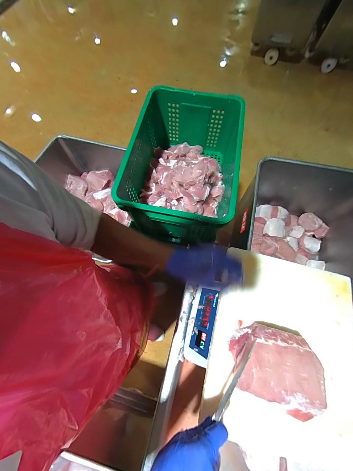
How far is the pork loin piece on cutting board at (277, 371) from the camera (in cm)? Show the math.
Opposite edges: (228, 344), (326, 395)
Physical size ≈ 21.5 cm
Size in pixels = √((326 − 228)² + (395 − 344)²) = 110 px
Focal length ≈ 170 px
Depth = focal length × physical size / size in pixels = 170 × 21.5 / 110 = 33.2 cm
